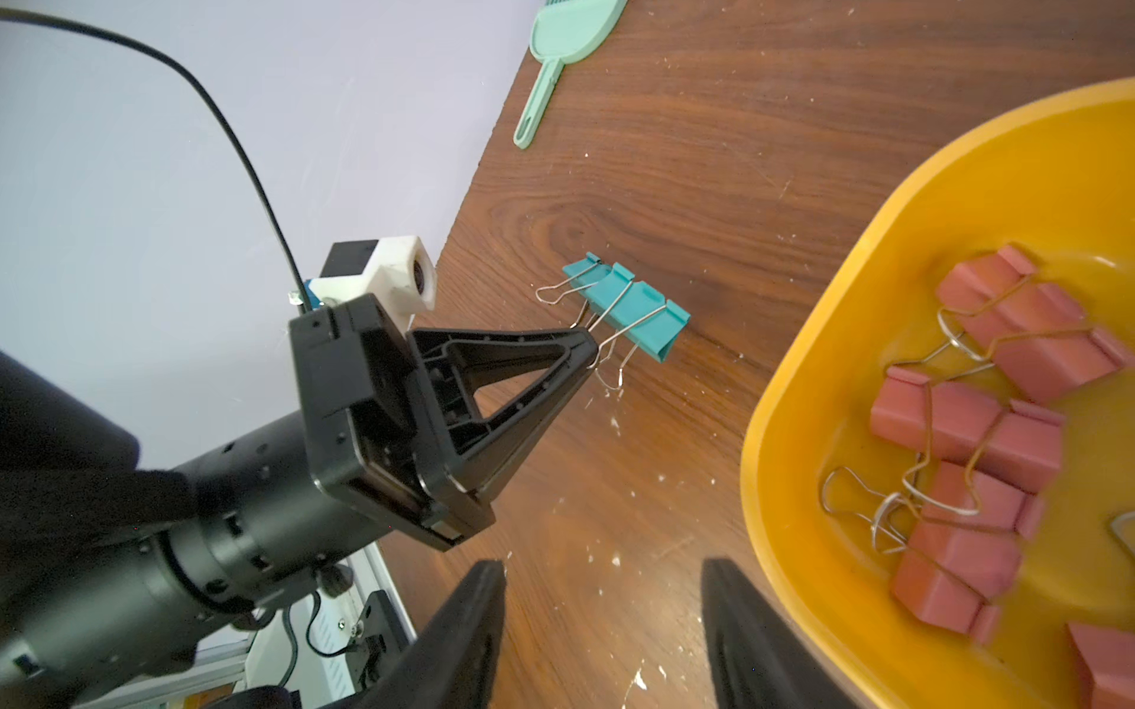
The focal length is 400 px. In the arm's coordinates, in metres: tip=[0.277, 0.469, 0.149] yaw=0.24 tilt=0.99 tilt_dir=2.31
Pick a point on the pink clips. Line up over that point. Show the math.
Pink clips: pixel (983, 429)
Where the gripper would land: (743, 554)
Offset right in the picture ~ 0.095 m
Offset up in the picture ~ 0.043 m
Picture right, in the arm's axes = (cos(yaw), sin(yaw)) = (cos(0.24), sin(0.24)) = (0.971, 0.238)
Picture up, in the arm's axes = (-sin(yaw), cos(yaw)) = (-0.238, 0.971)
Move = offset right * picture right + offset up * picture up = 0.095 * (0.971, 0.238) + 0.043 * (-0.238, 0.971) = (0.082, 0.064) m
New position = tip + move = (0.277, 0.469) + (0.082, 0.064) = (0.359, 0.533) m
Length of the move = sqrt(0.082**2 + 0.064**2) = 0.104 m
Already lined up (within 0.02 m)? 0.104 >= 0.02, so no
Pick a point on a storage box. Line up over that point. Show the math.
Storage box: pixel (798, 399)
Where the gripper would land: (743, 554)
Offset right in the picture ~ 0.042 m
Offset up in the picture ~ 0.053 m
Picture right, in the arm's axes = (cos(yaw), sin(yaw)) = (cos(0.24), sin(0.24)) = (0.971, 0.238)
Picture up, in the arm's axes = (-sin(yaw), cos(yaw)) = (-0.238, 0.971)
Move = offset right * picture right + offset up * picture up = 0.042 * (0.971, 0.238) + 0.053 * (-0.238, 0.971) = (0.028, 0.061) m
New position = tip + move = (0.277, 0.469) + (0.028, 0.061) = (0.305, 0.530) m
Length of the move = sqrt(0.028**2 + 0.061**2) = 0.067 m
Already lined up (within 0.02 m)? 0.067 >= 0.02, so no
